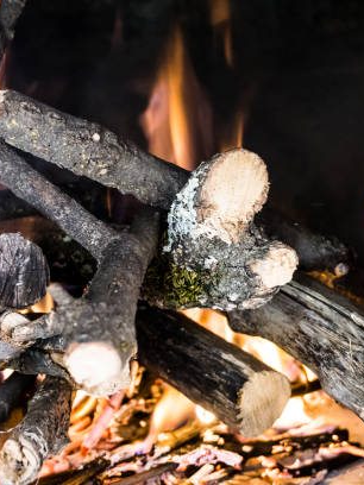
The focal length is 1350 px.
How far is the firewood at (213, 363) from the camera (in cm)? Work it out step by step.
Opposite edges: (136, 325), (281, 414)
Physical size ≈ 14.9 cm
Size in the image = √((281 − 136)² + (414 − 325)²) = 170 px
Depth = focal length × physical size / size in the image = 1350 × 14.9 / 170 = 118.3 cm
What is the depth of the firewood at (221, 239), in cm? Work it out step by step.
Opposite edges: (230, 150), (230, 312)
Physical size ≈ 12.9 cm
Size in the image = 312 − 150 = 162 px
Depth = focal length × physical size / size in the image = 1350 × 12.9 / 162 = 107.5 cm
